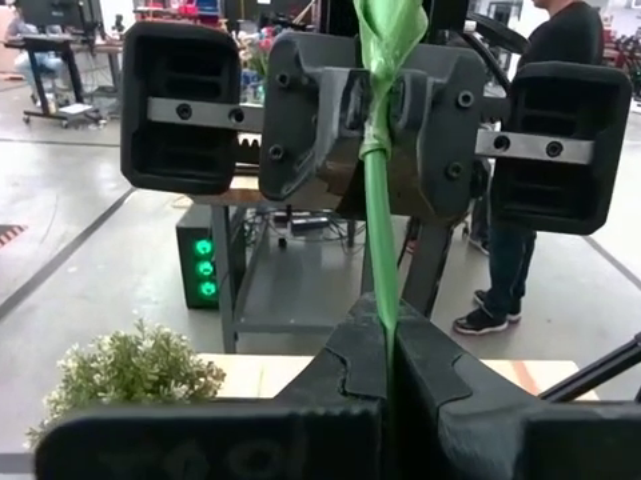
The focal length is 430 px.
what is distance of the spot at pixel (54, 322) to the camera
2.15 m
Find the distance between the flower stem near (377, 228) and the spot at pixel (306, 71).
0.08 m
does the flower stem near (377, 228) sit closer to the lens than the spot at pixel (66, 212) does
yes
